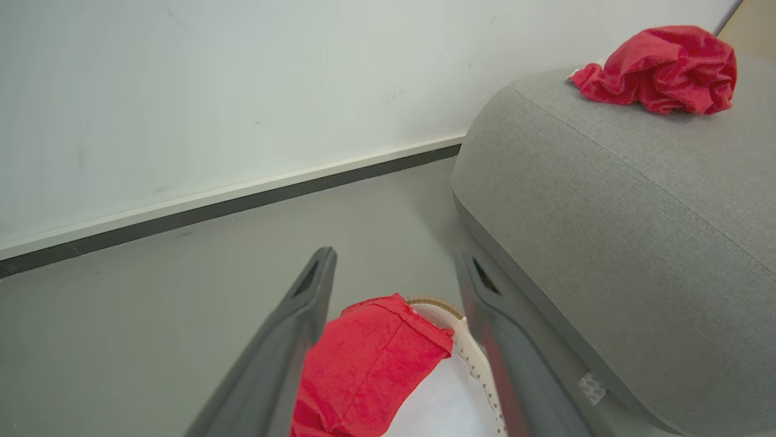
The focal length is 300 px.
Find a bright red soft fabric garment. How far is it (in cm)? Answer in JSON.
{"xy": [669, 70], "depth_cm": 33.6}
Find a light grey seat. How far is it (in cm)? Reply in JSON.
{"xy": [615, 196], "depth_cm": 35.2}
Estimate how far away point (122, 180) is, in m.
0.50
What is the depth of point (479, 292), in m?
0.08
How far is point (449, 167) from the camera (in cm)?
83.4
